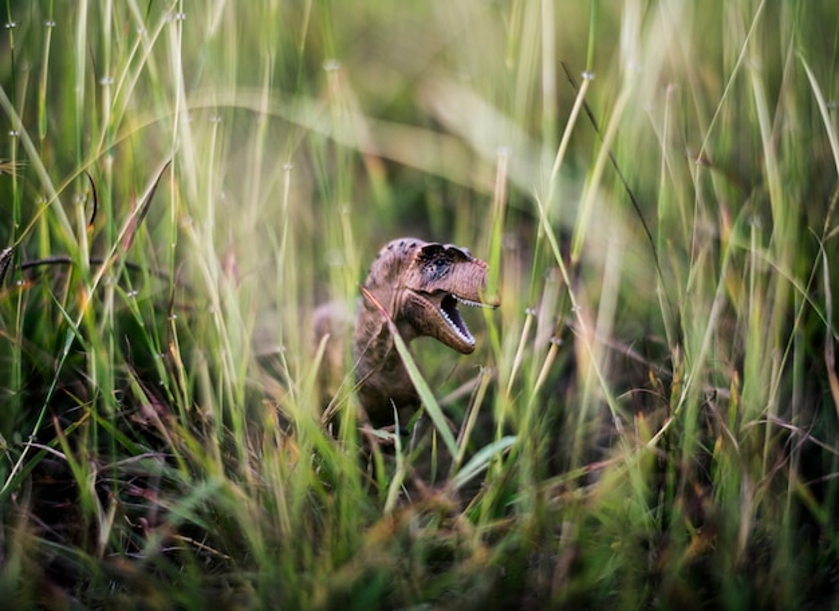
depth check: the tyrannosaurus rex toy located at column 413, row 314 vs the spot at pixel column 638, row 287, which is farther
the spot at pixel column 638, row 287

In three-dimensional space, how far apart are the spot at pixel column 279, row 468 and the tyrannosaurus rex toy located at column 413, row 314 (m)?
0.099 m

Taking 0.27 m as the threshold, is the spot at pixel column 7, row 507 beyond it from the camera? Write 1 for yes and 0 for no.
1

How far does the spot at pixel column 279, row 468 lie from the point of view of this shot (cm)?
56.7 cm

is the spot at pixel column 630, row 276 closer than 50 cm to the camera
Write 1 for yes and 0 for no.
0

